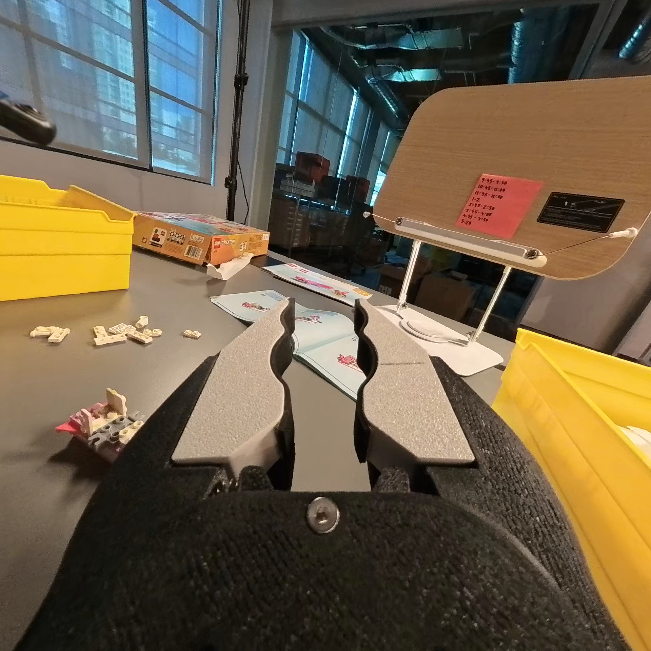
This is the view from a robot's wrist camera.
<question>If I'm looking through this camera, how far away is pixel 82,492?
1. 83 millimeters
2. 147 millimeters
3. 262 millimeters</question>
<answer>2.</answer>
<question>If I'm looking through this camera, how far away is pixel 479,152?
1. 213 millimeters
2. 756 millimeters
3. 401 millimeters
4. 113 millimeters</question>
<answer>3.</answer>
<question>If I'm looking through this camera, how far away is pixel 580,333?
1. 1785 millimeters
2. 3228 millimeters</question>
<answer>2.</answer>
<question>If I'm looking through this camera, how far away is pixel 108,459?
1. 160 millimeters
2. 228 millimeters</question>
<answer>1.</answer>
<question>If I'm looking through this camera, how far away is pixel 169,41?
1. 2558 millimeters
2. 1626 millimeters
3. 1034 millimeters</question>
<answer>1.</answer>
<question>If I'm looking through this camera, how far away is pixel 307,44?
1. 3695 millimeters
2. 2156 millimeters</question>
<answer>1.</answer>
